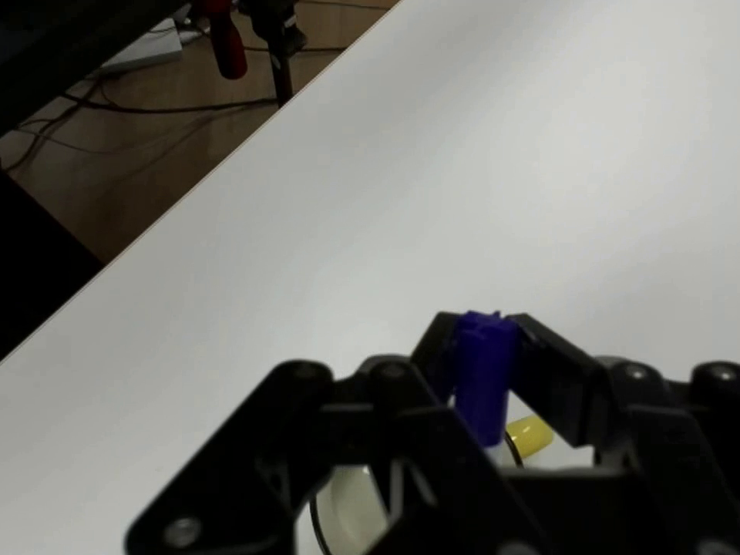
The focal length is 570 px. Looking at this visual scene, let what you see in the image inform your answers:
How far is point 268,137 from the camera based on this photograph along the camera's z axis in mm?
416

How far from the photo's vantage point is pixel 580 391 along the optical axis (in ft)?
0.398

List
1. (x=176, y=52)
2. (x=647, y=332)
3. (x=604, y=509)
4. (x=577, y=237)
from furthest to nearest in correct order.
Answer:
1. (x=176, y=52)
2. (x=577, y=237)
3. (x=647, y=332)
4. (x=604, y=509)

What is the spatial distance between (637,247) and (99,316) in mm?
362

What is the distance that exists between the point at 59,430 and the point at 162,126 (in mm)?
1186

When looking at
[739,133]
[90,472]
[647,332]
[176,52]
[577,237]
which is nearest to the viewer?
[90,472]

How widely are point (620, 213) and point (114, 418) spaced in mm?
360

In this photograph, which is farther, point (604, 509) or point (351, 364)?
point (351, 364)

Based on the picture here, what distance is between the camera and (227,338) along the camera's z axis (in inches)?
14.10

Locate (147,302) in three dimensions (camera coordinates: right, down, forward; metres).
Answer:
(-0.142, 0.016, 0.365)

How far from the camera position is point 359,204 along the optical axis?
397 mm

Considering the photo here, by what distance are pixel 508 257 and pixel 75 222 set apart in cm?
117.0

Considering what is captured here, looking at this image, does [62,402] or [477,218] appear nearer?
[62,402]

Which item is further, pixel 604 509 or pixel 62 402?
pixel 62 402

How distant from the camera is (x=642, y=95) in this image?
17.34 inches

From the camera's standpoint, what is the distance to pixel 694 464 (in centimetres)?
8.8

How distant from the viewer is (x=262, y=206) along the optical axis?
394mm

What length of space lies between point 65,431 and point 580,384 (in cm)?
31.5

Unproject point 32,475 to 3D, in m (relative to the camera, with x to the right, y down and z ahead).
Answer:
(-0.191, 0.112, 0.324)

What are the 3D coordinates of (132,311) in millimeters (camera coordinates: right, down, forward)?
(-151, 21, 363)

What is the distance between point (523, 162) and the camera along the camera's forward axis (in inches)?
16.31

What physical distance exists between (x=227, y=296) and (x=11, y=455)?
15.0 cm

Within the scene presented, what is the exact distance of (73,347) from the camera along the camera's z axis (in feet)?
1.160
